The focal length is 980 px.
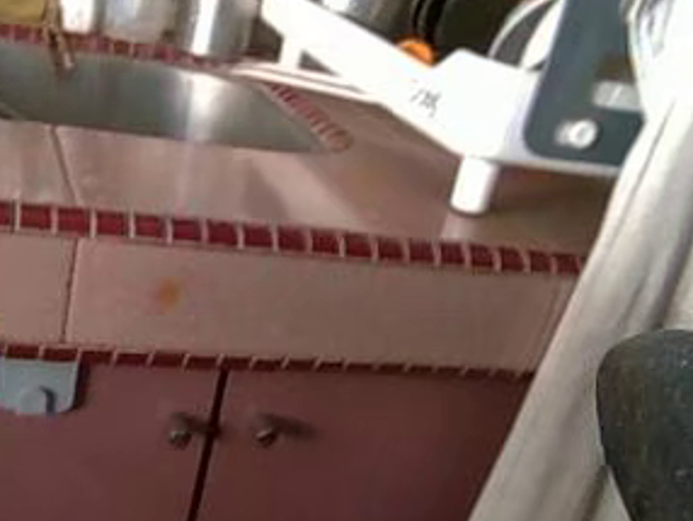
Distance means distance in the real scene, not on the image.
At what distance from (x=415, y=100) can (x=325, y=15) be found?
18.2cm

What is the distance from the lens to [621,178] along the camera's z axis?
58.2 centimetres

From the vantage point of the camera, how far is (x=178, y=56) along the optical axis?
95.1 cm

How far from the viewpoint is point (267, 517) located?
659 millimetres

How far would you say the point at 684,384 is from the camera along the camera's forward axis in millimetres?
93

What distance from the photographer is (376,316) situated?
55.7cm

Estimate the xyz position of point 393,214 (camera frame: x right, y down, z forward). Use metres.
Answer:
(0.026, -0.028, 0.596)

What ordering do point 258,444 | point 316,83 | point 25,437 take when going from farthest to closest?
point 316,83
point 258,444
point 25,437

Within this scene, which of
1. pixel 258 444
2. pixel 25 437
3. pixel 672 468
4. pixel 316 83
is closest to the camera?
pixel 672 468

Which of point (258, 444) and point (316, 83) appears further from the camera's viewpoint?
point (316, 83)

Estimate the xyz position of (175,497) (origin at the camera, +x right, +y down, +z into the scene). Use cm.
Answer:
(-11.4, 15.8, 62.6)

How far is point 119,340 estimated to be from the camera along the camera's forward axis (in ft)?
1.659

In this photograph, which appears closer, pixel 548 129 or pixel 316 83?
pixel 548 129

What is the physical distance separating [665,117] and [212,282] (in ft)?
0.864

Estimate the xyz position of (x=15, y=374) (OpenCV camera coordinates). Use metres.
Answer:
(-0.194, 0.066, 0.542)

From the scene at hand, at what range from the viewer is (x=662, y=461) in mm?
93

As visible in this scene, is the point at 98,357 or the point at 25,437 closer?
the point at 98,357

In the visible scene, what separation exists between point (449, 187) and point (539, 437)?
18.3 centimetres

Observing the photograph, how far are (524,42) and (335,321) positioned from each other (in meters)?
0.291

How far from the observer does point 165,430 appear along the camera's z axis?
60.1 centimetres

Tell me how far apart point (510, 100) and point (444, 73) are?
0.064 m

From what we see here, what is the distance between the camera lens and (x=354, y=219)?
1.865 ft

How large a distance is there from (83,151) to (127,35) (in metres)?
0.406
